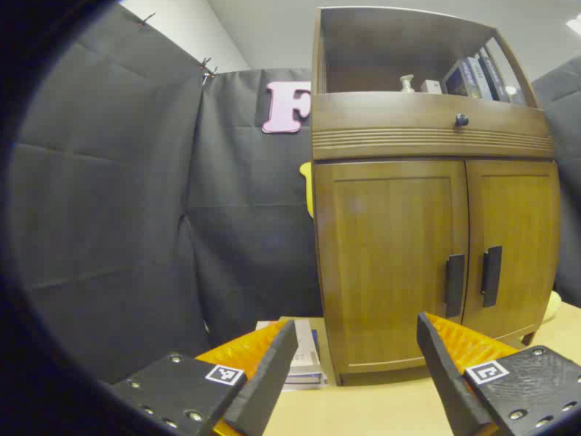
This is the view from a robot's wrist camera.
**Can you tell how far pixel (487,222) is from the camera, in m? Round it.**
It's roughly 0.24 meters from the lens.

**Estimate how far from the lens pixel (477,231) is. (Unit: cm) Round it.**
Its depth is about 25 centimeters.

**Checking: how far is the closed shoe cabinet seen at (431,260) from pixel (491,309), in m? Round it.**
About 0.15 meters apart.

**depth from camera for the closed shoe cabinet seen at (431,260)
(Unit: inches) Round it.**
12 inches.

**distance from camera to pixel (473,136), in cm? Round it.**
That's 25 centimeters.

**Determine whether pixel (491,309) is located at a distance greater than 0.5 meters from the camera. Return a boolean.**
False

